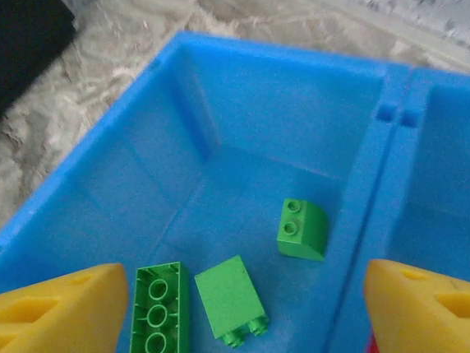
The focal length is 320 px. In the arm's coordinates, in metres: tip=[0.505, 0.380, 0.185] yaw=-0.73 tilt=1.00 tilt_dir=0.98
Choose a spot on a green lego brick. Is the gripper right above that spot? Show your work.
Green lego brick: at (235, 311)
Going straight down, the gripper lands at: (292, 316)
Gap right in the image ~ -0.029 m
Gap up in the image ~ 0.001 m
Image right, in the arm's axes = (cos(yaw), sin(yaw)) = (cos(-0.73), sin(-0.73)) = (0.745, -0.667)
Image up, in the arm's axes = (-sin(yaw), cos(yaw)) = (0.667, 0.745)
Move = gap right * image right + gap up * image up = -0.029 * (0.745, -0.667) + 0.001 * (0.667, 0.745) = (-0.021, 0.020) m
Goal = tip + move = (0.505, 0.380) + (-0.021, 0.020) = (0.484, 0.400) m
Length of the move = sqrt((-0.021)**2 + 0.020**2) = 0.029 m
Lined up (within 0.02 m)? 0.029 >= 0.02, so no
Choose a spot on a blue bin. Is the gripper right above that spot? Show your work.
Blue bin: at (228, 128)
Going straight down, the gripper lands at: (292, 316)
Gap right in the image ~ -0.038 m
Gap up in the image ~ 0.139 m
Image right, in the arm's axes = (cos(yaw), sin(yaw)) = (cos(-0.73), sin(-0.73)) = (0.745, -0.667)
Image up, in the arm's axes = (-sin(yaw), cos(yaw)) = (0.667, 0.745)
Move = gap right * image right + gap up * image up = -0.038 * (0.745, -0.667) + 0.139 * (0.667, 0.745) = (0.064, 0.129) m
Goal = tip + move = (0.505, 0.380) + (0.064, 0.129) = (0.569, 0.509) m
Length of the move = sqrt(0.064**2 + 0.129**2) = 0.144 m
Lined up (within 0.02 m)? 0.144 >= 0.02, so no
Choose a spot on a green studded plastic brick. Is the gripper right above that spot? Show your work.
Green studded plastic brick: at (302, 238)
Going straight down, the gripper lands at: (292, 316)
Gap right in the image ~ 0.014 m
Gap up in the image ~ 0.043 m
Image right, in the arm's axes = (cos(yaw), sin(yaw)) = (cos(-0.73), sin(-0.73)) = (0.745, -0.667)
Image up, in the arm's axes = (-sin(yaw), cos(yaw)) = (0.667, 0.745)
Move = gap right * image right + gap up * image up = 0.014 * (0.745, -0.667) + 0.043 * (0.667, 0.745) = (0.039, 0.023) m
Goal = tip + move = (0.505, 0.380) + (0.039, 0.023) = (0.544, 0.403) m
Length of the move = sqrt(0.039**2 + 0.023**2) = 0.045 m
Lined up (within 0.02 m)? 0.045 >= 0.02, so no
